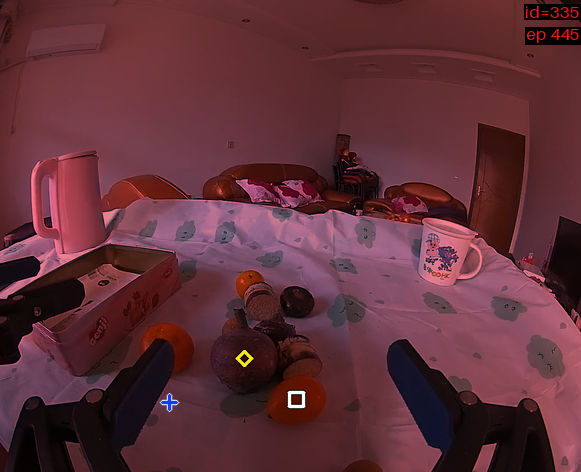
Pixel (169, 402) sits 15 cm from the camera.
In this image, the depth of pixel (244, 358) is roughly 16 cm.
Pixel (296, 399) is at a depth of 14 cm.
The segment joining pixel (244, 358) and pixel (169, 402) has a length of 7 cm.
